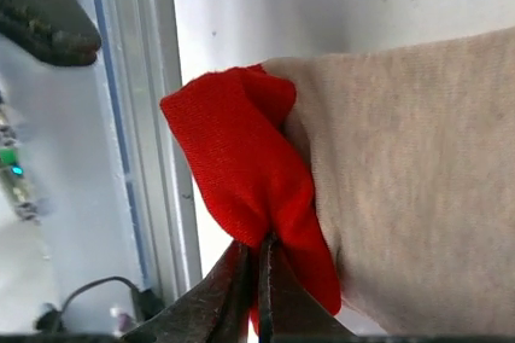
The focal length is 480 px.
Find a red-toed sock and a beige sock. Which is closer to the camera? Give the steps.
Red-toed sock: at (228, 114), depth: about 12.9 cm
Beige sock: at (479, 162), depth: about 10.0 cm
Comparison: 10.0 < 12.9
Answer: beige sock
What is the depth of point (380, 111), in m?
0.115
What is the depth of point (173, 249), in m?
0.280
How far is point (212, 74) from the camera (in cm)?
13.2
